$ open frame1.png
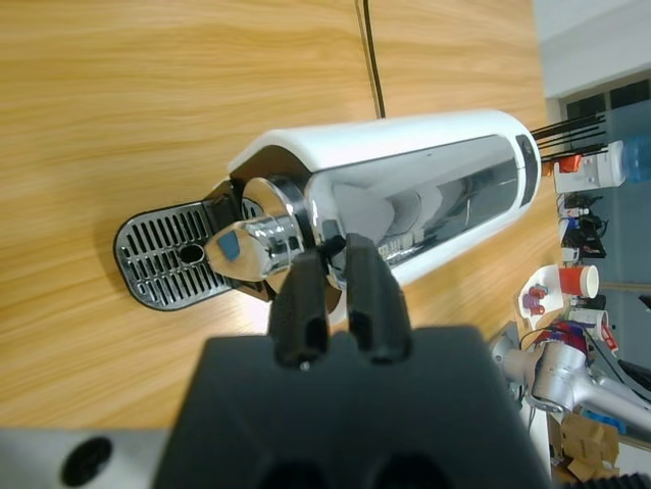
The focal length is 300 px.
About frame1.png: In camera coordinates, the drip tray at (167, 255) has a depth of 10.0 inches.
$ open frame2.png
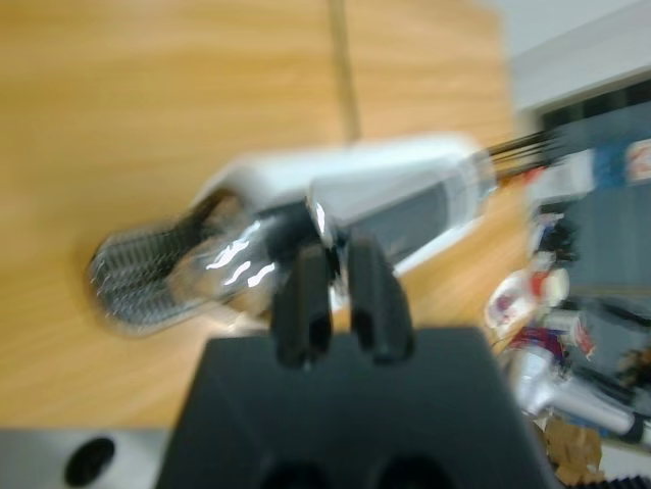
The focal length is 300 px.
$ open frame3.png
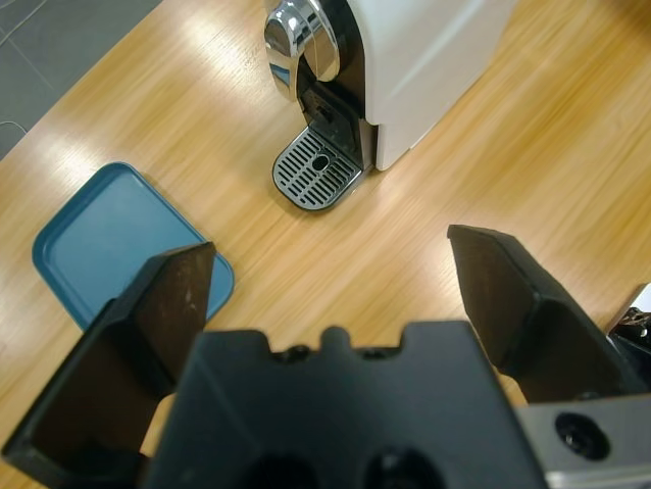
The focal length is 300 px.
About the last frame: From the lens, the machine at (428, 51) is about 8.7 inches away.
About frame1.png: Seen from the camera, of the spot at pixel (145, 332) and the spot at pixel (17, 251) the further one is the spot at pixel (145, 332).
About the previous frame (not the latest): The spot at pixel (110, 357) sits 10.5 inches from the camera.
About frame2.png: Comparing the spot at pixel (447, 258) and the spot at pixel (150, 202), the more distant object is the spot at pixel (447, 258).
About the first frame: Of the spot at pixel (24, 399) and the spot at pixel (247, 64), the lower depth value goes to the spot at pixel (24, 399).
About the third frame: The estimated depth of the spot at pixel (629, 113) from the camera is 12.8 inches.
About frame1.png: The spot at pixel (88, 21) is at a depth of 9.6 inches.
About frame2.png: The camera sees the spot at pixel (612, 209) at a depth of 73.3 inches.
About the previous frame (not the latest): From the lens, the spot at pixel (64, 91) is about 10.0 inches away.
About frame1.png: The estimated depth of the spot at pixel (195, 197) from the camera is 11.4 inches.
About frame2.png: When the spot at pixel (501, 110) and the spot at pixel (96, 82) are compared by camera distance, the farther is the spot at pixel (501, 110).
